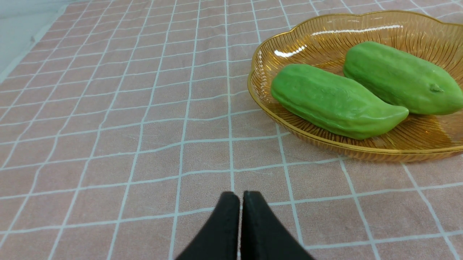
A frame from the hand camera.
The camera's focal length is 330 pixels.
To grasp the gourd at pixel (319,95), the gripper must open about 4.6 centimeters.
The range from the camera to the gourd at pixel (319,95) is 27.8 centimeters.
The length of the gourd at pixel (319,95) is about 11.2 centimeters.
